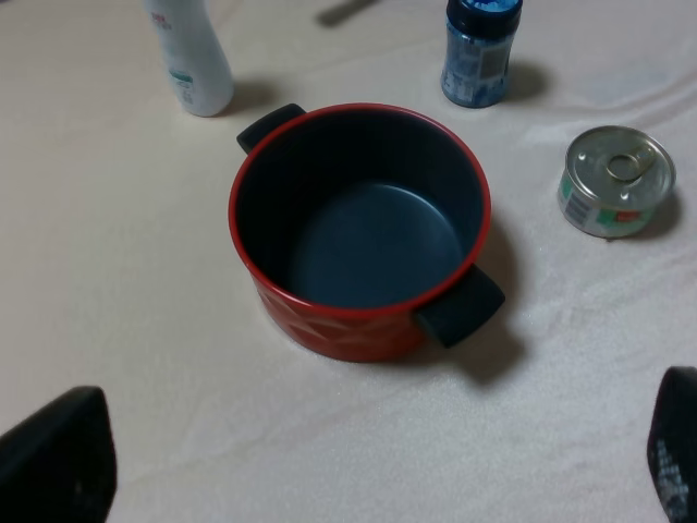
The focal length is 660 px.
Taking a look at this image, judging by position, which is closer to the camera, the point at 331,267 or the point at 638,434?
the point at 638,434

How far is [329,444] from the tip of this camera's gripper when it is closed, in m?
0.249

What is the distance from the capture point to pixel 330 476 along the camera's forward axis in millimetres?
354

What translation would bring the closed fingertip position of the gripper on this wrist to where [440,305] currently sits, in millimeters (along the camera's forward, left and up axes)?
(208, -40, 10)

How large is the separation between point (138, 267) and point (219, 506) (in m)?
0.162

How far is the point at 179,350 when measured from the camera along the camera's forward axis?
0.395m

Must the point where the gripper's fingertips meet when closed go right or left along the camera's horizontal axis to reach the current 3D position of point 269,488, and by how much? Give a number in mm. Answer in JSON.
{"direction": "left", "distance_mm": 48}

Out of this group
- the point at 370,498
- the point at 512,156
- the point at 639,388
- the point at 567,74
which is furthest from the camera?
the point at 567,74

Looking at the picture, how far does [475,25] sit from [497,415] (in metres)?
0.245

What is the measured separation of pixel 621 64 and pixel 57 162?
1.383ft

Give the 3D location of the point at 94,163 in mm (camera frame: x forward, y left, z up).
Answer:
(473, 185, 72)

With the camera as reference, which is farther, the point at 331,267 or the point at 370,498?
the point at 331,267

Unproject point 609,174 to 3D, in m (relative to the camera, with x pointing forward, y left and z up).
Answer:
(0.408, -0.156, 0.056)

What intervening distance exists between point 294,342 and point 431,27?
29.2 cm

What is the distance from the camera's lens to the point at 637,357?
0.382 metres

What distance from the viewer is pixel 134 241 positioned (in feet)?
1.434

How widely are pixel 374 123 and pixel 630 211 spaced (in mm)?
162

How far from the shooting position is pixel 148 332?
402 mm

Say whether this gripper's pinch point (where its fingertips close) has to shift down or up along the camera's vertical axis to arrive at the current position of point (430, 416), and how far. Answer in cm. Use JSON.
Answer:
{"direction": "down", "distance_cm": 5.4}

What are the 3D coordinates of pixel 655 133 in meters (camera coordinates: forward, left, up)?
(0.468, -0.211, 0.093)

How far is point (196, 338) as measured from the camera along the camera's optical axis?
398 millimetres

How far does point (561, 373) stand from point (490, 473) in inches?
2.85

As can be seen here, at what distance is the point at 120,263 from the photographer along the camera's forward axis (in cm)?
42.8

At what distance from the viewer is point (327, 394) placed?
0.377 metres

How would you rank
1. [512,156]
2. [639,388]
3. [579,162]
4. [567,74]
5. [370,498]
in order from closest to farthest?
1. [370,498]
2. [639,388]
3. [579,162]
4. [512,156]
5. [567,74]

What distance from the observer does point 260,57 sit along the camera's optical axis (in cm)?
52.4

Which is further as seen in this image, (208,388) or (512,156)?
(512,156)
